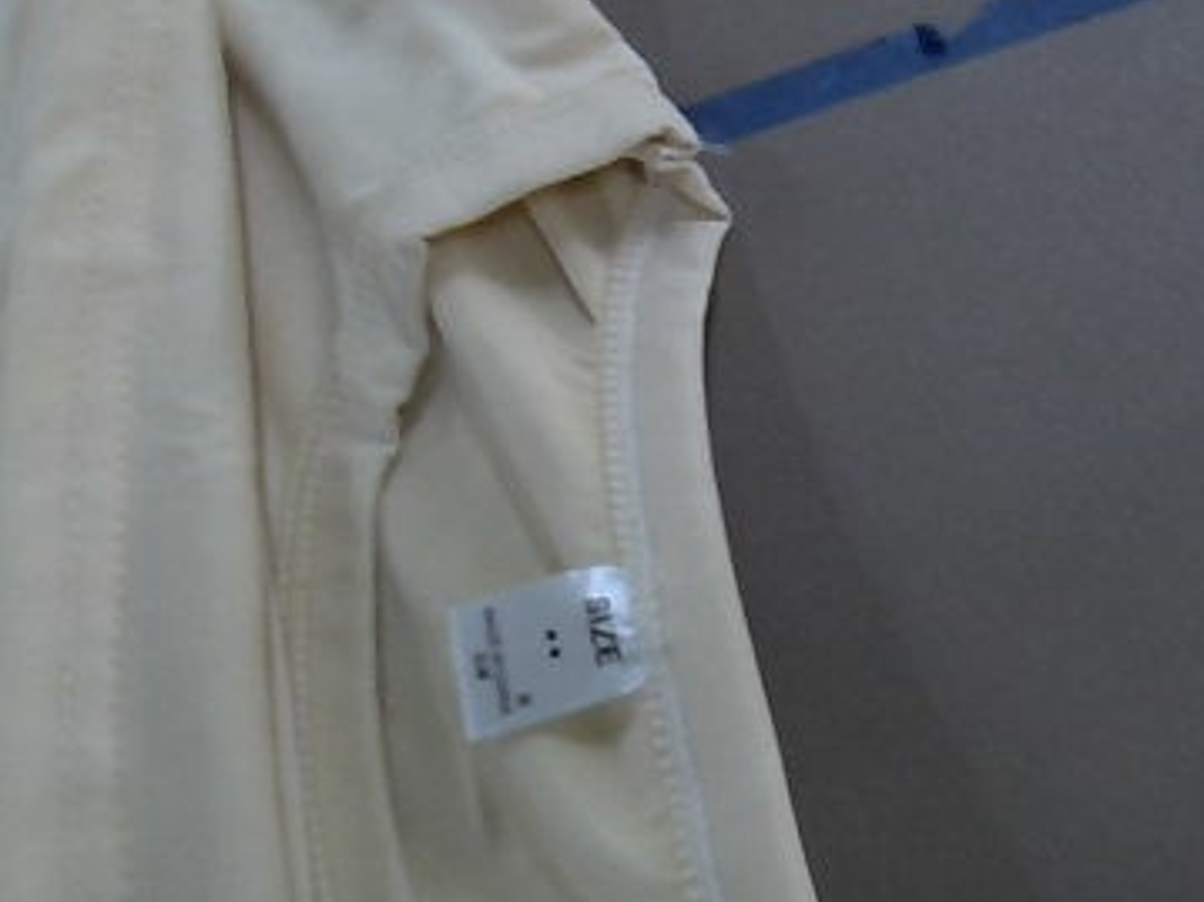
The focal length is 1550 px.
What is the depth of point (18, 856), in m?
0.217
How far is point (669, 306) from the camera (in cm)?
24.5
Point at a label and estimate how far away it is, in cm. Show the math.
Position in the image: (551, 648)
Opposite edges: (457, 676), (638, 627)
Span in the image = √((638 − 457)² + (676 − 627)²) = 188 px
Actual span ≈ 2.9 cm
Distance from the camera = focal length × actual span / span in the image = 1550 × 2.9 / 188 = 23.9 cm
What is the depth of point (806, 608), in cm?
22.6
